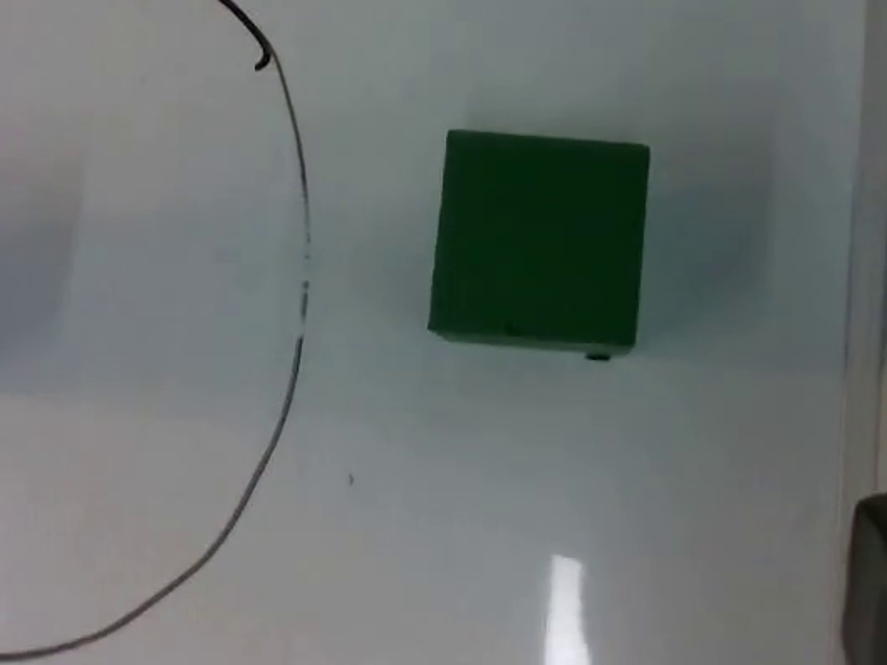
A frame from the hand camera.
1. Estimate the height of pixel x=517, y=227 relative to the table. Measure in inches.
About 2.0 inches
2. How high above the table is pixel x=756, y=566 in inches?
About 0.0 inches
